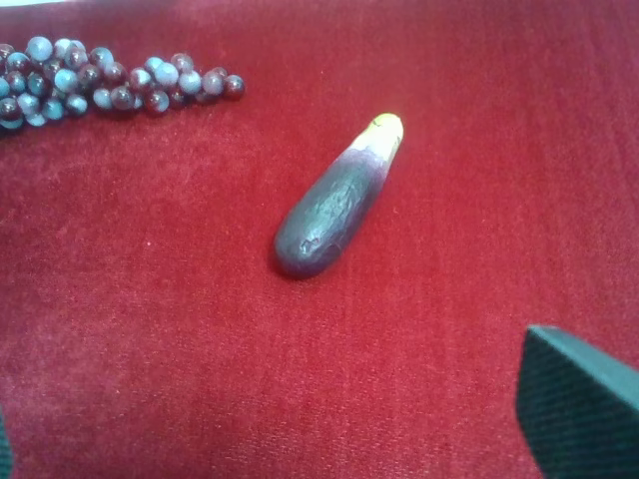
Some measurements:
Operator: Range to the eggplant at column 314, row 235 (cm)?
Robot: 39.0cm
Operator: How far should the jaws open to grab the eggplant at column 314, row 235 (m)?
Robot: 0.040m
